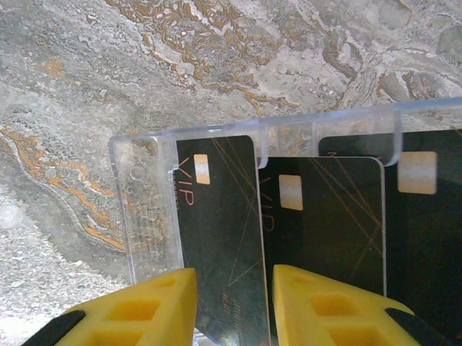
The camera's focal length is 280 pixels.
If the thin credit card at (323, 202) and the dark credit card at (424, 184) exchange spots in this image, where does the dark credit card at (424, 184) sit relative to the thin credit card at (323, 202), left or right?

left

If the image were flipped left-to-right, on which side of the thin credit card at (323, 202) would the dark credit card at (424, 184) be, right or left?

left

